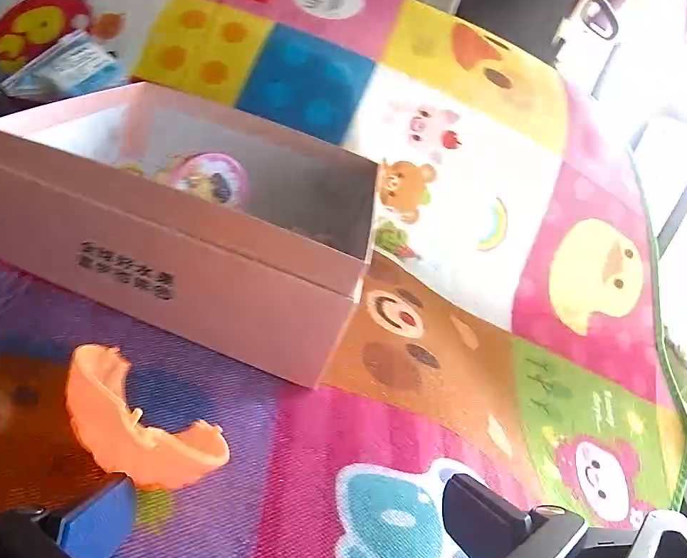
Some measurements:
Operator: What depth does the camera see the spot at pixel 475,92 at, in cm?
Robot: 48.4
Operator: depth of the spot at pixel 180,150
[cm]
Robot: 39.5
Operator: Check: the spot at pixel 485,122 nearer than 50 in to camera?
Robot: Yes.
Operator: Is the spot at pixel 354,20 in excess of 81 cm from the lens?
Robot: No.
